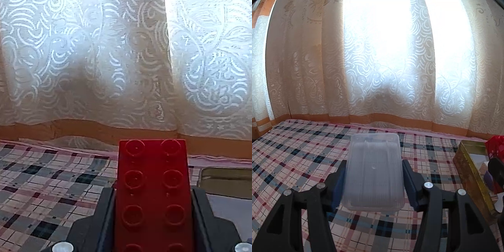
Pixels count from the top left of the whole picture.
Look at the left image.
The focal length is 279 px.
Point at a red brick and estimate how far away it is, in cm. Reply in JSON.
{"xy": [153, 211], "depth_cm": 10.5}
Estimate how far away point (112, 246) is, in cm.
9.6
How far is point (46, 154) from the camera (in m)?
0.404
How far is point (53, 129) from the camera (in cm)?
45.1
